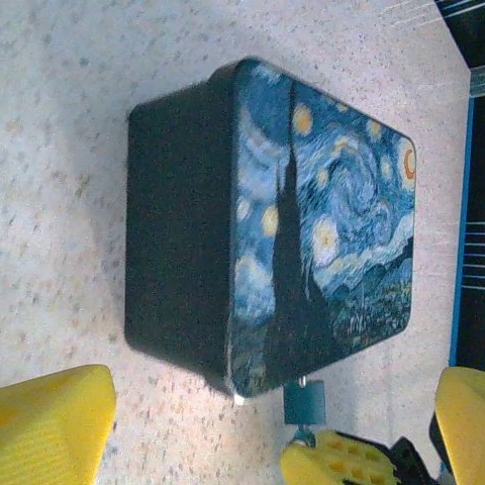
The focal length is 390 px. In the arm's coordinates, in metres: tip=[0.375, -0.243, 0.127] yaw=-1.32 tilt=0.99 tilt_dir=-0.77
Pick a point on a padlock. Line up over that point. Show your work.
Padlock: at (304, 401)
Spot straight below the gripper: (58, 320)
Offset right in the image ≈ 0.118 m
Offset up in the image ≈ -0.061 m
Image right, in the arm's axes = (cos(yaw), sin(yaw)) = (cos(-1.32), sin(-1.32)) = (0.248, -0.969)
Image up, in the arm's axes = (-sin(yaw), cos(yaw)) = (0.969, 0.248)
Move = offset right × image right + offset up × image up = 0.118 × (0.248, -0.969) + (-0.061) × (0.969, 0.248) = (-0.030, -0.129) m
New position = tip + move = (0.375, -0.243) + (-0.030, -0.129) = (0.345, -0.372) m
Length of the move = √((-0.030)² + (-0.129)²) = 0.132 m
Lined up already (within 0.02 m)? 0.132 ≥ 0.02, so no
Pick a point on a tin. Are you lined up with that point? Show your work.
Tin: at (269, 223)
Spot straight below the gripper: (58, 320)
Offset right in the image ≈ 0.046 m
Offset up in the image ≈ 0.040 m
Image right, in the arm's axes = (cos(yaw), sin(yaw)) = (cos(-1.32), sin(-1.32)) = (0.248, -0.969)
Image up, in the arm's axes = (-sin(yaw), cos(yaw)) = (0.969, 0.248)
Move = offset right × image right + offset up × image up = 0.046 × (0.248, -0.969) + 0.040 × (0.969, 0.248) = (0.050, -0.035) m
New position = tip + move = (0.375, -0.243) + (0.050, -0.035) = (0.425, -0.278) m
Length of the move = √(0.050² + (-0.035)²) = 0.061 m
Lined up (within 0.02 m)? 0.061 ≥ 0.02, so no
